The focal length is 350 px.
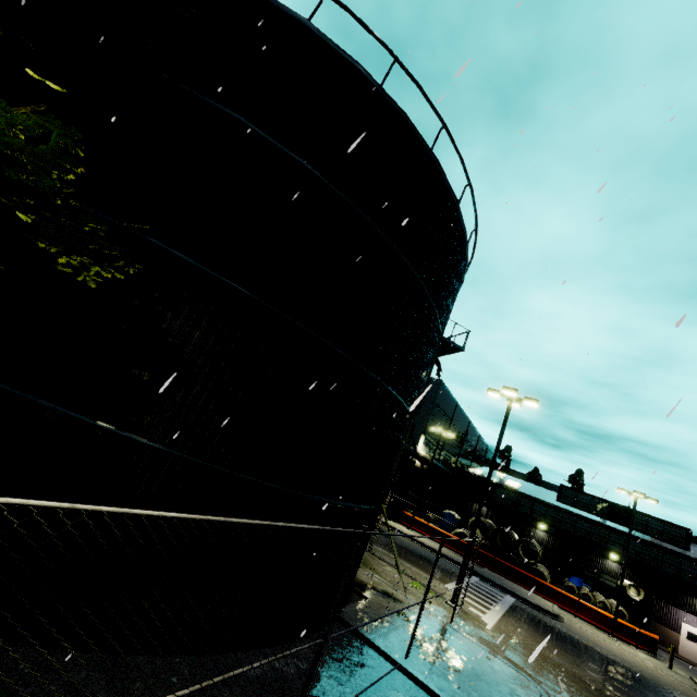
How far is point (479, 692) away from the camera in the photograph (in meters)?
8.68

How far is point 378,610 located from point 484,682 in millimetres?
3205

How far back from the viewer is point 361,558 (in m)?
11.4

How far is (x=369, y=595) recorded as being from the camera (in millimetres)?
11844

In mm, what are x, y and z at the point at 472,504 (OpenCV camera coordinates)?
(14077, 17797, 39688)

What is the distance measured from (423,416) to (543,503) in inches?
613

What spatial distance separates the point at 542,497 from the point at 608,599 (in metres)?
9.81

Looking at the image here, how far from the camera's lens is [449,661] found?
959 centimetres

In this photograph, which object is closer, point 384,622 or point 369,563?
point 384,622

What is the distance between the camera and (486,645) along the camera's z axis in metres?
12.4

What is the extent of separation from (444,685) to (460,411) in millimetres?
39563

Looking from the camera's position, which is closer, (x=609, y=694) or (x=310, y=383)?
(x=310, y=383)

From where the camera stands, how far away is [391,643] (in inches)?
362

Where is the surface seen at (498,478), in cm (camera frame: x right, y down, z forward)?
(1844, 1602, 4291)

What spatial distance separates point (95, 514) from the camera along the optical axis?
540 cm

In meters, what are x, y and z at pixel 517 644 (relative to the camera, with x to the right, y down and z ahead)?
(7.04, 12.29, 14.48)

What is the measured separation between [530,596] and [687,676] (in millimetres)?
9494

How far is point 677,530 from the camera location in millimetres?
33406

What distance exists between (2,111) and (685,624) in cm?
4881

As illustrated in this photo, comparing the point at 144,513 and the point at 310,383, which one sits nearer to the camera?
the point at 144,513

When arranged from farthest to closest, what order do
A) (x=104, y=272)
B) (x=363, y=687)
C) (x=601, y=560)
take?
(x=601, y=560)
(x=363, y=687)
(x=104, y=272)

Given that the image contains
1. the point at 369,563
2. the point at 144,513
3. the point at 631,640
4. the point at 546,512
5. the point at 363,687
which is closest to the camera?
the point at 144,513

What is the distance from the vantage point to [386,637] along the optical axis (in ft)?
30.7
